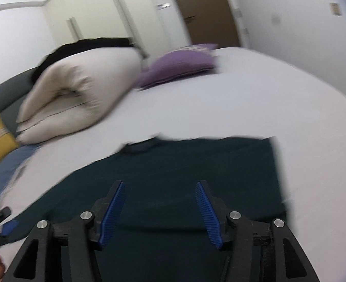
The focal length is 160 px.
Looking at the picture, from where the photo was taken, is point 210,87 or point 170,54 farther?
point 170,54

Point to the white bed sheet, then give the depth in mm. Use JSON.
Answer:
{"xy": [280, 94], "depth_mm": 384}

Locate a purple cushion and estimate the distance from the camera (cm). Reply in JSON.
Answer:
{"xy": [180, 64], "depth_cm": 67.8}

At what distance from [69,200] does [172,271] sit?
0.28 meters

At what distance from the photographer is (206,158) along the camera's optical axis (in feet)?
0.94

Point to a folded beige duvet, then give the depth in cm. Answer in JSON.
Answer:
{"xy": [75, 87], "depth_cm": 55.0}

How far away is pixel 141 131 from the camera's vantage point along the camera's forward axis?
0.45 m

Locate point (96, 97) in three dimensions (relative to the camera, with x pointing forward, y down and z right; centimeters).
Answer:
(56.0, -17.6, -30.2)

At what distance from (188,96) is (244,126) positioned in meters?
0.26

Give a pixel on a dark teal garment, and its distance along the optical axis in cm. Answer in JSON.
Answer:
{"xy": [190, 174], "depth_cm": 26.6}

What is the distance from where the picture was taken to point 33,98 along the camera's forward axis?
1.953 ft

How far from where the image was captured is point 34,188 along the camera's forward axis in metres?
0.39

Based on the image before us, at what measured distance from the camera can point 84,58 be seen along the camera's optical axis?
1.825 feet

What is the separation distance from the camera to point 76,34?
1631mm

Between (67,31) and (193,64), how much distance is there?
2295 mm

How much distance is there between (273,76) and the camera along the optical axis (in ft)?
1.61

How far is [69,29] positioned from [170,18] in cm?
153.4

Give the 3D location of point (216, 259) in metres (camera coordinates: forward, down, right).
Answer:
(0.155, 0.150, 0.059)

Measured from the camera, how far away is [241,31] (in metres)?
1.88

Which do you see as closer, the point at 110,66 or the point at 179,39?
the point at 110,66

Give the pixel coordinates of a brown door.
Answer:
(203,7)

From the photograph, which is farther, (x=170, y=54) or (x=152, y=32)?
(x=152, y=32)
